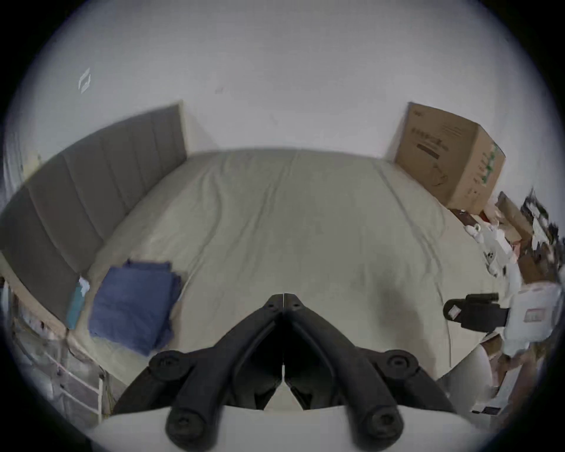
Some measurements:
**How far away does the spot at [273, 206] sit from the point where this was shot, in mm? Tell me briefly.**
The depth is 495 mm.

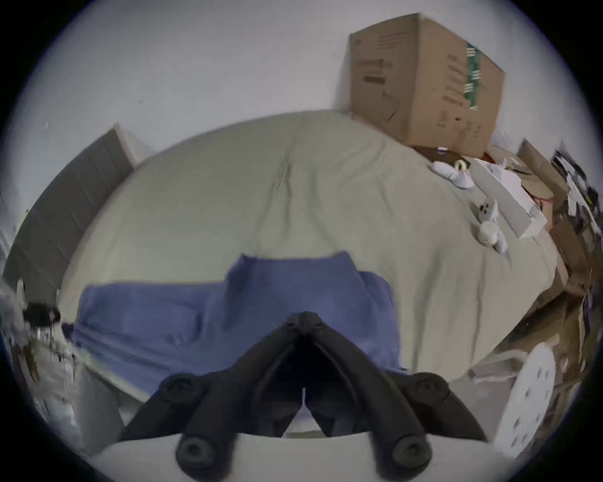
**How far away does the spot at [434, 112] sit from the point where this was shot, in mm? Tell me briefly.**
The depth is 381 mm.

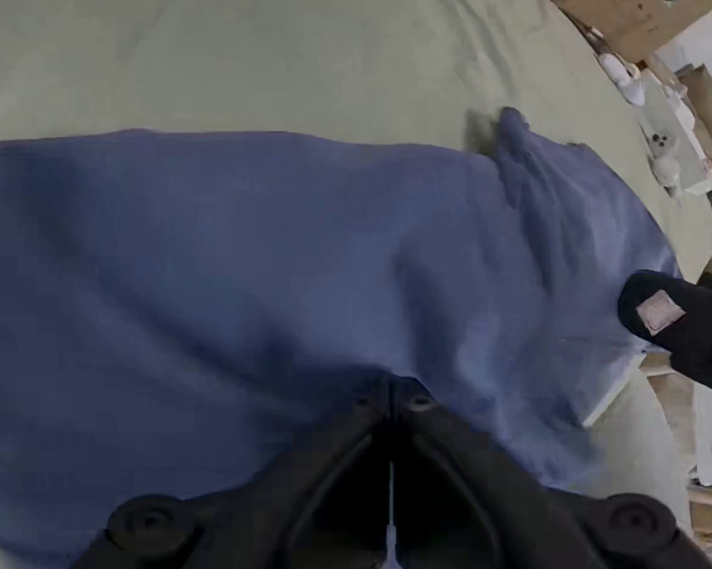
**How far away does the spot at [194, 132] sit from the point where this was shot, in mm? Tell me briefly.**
The depth is 125 mm.

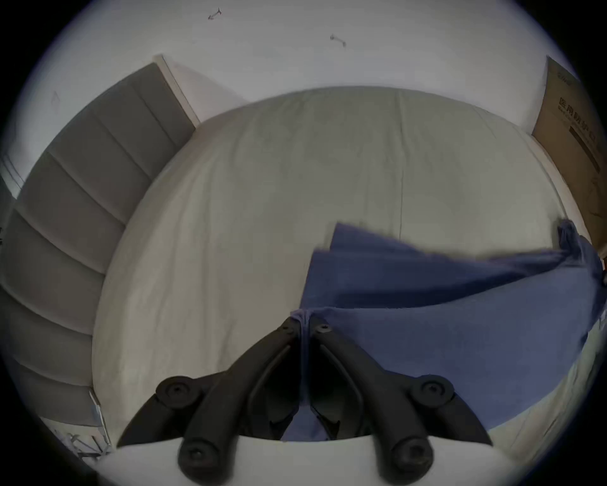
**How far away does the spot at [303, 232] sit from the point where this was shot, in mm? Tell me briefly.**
The depth is 176 mm.

